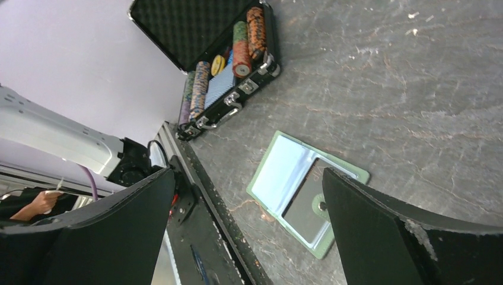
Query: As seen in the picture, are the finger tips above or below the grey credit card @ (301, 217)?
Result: above
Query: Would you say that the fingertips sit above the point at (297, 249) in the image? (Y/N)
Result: Y
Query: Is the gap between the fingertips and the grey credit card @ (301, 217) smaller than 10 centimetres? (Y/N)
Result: N
